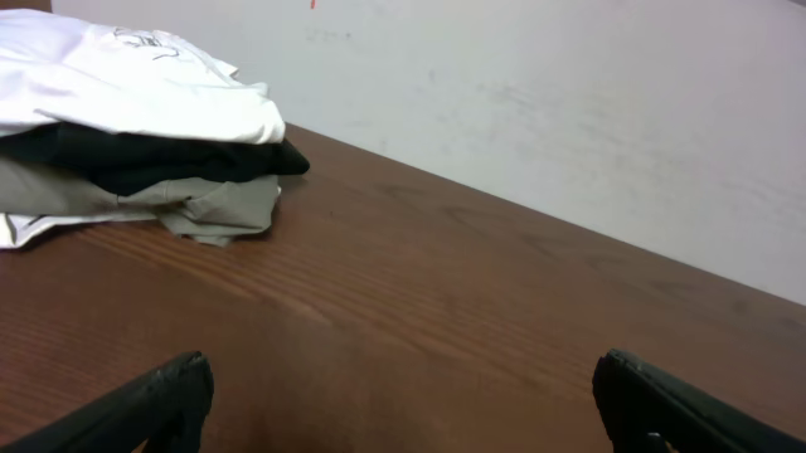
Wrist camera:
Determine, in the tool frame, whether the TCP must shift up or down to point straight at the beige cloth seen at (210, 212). down
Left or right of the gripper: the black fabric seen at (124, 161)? left
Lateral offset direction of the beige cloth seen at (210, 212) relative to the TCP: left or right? left
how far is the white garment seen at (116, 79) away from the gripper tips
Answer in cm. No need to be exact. 32 cm
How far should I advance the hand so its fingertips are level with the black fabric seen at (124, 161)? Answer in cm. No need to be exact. 20 cm
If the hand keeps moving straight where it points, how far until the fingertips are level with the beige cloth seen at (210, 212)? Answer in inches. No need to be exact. 9 in
